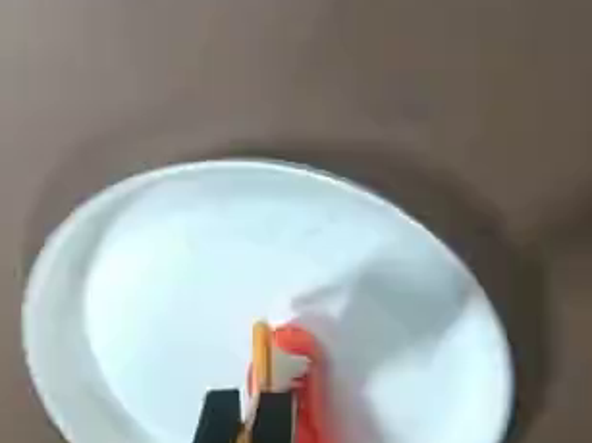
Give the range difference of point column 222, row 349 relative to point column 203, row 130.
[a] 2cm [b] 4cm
b
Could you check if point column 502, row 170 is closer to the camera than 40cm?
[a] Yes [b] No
a
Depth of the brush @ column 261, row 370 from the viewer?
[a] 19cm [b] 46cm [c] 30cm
a
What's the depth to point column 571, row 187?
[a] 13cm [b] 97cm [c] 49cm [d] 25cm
d
